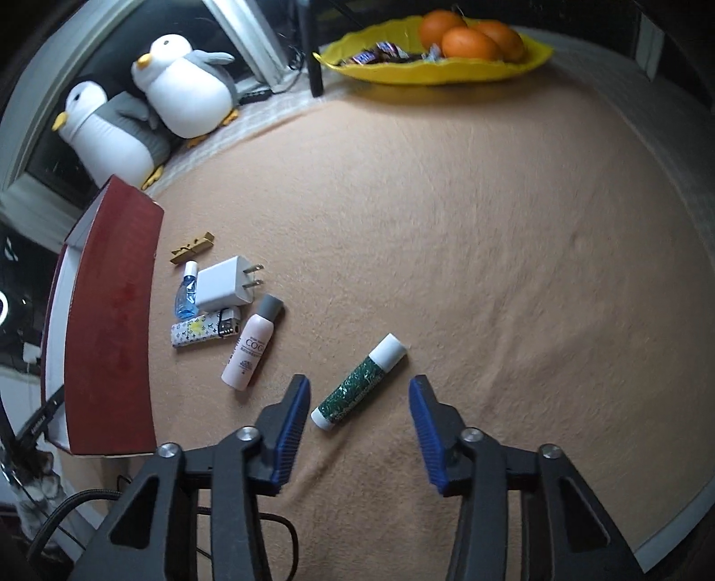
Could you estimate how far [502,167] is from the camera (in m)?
0.184

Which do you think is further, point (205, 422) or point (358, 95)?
point (358, 95)

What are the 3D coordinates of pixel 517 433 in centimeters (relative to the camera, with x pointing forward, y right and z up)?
(13.5, 9.6, -7.4)

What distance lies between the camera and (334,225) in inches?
8.15

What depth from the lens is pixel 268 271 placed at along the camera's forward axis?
0.695 ft

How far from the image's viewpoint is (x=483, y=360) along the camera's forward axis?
153mm

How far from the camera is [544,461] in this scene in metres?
0.061

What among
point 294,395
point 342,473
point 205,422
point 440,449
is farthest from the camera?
point 205,422

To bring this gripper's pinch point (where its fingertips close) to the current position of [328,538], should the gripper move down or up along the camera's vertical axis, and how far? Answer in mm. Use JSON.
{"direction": "down", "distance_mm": 122}

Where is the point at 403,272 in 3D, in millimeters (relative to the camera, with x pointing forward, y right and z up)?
(182, 30, 26)

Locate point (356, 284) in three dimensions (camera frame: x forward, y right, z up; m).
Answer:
(0.189, -0.002, 0.018)

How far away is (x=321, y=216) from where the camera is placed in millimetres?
212

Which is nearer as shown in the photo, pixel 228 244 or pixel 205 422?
pixel 205 422

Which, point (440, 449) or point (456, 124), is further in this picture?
point (456, 124)

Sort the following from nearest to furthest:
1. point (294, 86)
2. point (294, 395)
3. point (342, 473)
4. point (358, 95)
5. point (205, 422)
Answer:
point (294, 395) < point (342, 473) < point (205, 422) < point (358, 95) < point (294, 86)

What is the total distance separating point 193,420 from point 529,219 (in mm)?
315

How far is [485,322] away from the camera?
159 mm

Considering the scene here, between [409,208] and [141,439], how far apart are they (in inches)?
12.63

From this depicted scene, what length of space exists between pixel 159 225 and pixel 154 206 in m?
0.029

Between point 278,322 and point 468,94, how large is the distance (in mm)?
305

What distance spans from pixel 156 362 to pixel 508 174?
371 mm

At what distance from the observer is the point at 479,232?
0.575ft

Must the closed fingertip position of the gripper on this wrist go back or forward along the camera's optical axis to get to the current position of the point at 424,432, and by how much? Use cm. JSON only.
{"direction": "back", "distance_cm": 4.0}

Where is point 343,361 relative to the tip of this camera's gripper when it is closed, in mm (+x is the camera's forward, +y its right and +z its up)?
(47, -11, 4)

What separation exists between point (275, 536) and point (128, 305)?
26.2cm

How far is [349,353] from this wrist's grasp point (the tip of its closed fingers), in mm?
49

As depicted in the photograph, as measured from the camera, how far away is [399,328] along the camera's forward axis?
0.173 m
